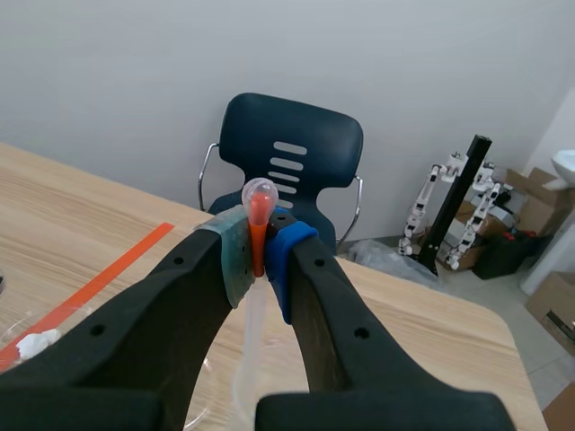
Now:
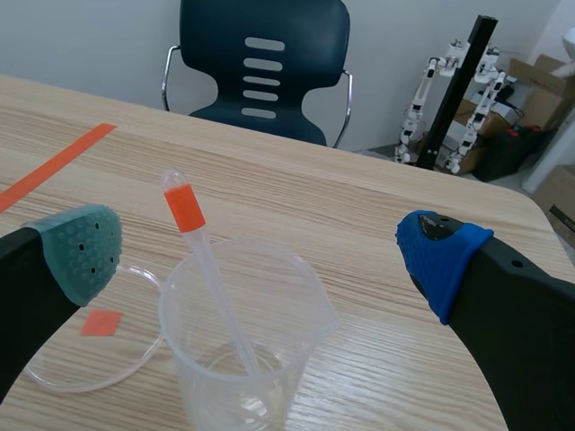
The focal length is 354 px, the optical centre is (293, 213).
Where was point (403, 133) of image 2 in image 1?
[407, 227]
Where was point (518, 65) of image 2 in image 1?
[514, 175]
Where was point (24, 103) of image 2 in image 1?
[107, 200]
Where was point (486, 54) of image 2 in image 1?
[482, 167]
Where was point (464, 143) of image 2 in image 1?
[463, 241]
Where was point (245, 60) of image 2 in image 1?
[272, 159]
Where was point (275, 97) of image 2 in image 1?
[294, 190]
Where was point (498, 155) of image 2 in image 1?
[496, 255]
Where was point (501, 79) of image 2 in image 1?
[497, 189]
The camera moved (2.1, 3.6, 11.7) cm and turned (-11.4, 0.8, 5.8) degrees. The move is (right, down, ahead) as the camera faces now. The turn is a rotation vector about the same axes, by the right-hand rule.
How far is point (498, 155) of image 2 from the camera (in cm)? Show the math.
Match in image 1: (496, 255)
Lens distortion: small
Without the rotation = (496, 255) rotated by (11.4, -0.8, -5.8) degrees = (489, 164)
Disparity in x = 489 - 498 = -9 px, too small to triangulate
Depth: about 178.6 cm
